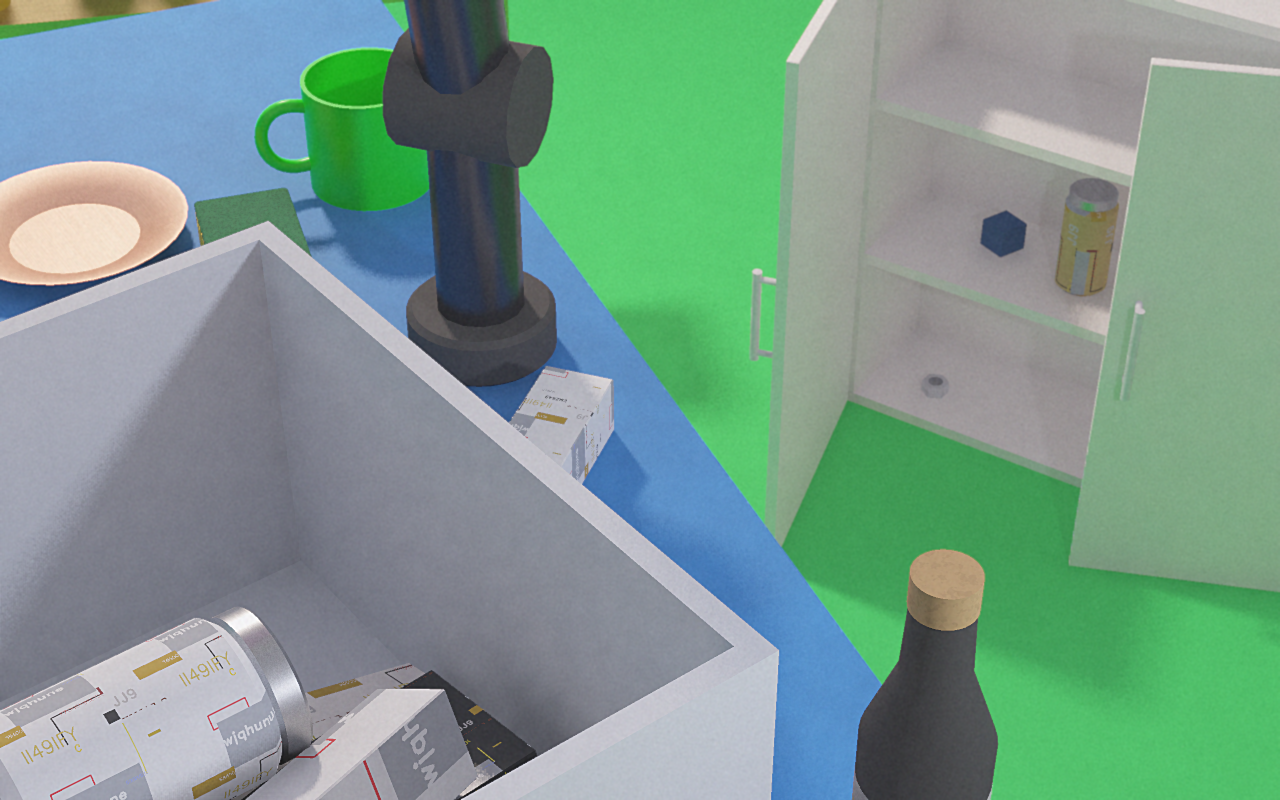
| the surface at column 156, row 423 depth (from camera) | 107.9 centimetres |
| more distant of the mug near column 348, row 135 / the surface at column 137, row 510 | the mug near column 348, row 135 |
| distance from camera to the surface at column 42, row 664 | 111.0 centimetres |
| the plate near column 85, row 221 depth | 147.9 centimetres |
